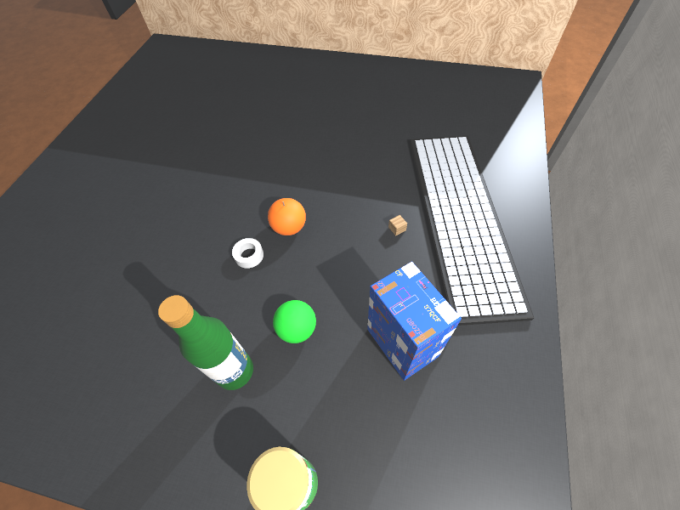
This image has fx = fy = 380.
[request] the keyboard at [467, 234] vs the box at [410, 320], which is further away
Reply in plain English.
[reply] Farther: the keyboard
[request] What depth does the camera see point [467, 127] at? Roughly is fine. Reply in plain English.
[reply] 87cm from the camera.
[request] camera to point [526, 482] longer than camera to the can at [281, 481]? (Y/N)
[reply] Y
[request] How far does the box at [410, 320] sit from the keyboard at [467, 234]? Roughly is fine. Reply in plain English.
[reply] Somewhere around 30cm.
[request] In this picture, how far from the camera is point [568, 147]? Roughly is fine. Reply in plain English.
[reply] I'd say 114cm.
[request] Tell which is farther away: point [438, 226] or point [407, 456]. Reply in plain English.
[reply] Farther: point [438, 226]
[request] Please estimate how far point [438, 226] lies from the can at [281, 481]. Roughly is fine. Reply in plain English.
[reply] Around 48cm.
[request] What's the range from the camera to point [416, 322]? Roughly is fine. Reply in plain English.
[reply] Roughly 45cm.
